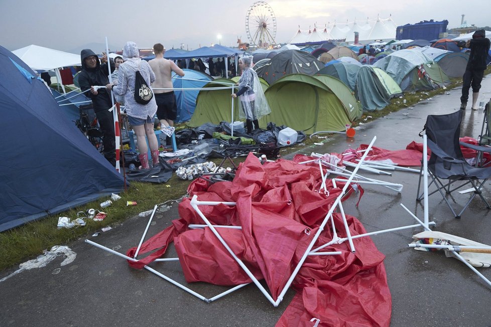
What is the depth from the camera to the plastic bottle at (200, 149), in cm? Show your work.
Edge pixels: (193, 152), (208, 144)
Actual size parallel to the image plane ≈ 34.9 cm
Apparent size = √((208 − 193)² + (152 − 144)²) = 17 px
Focal length ≈ 310 px
Depth = focal length × actual size / apparent size = 310 × 34.9 / 17 = 636.4 cm
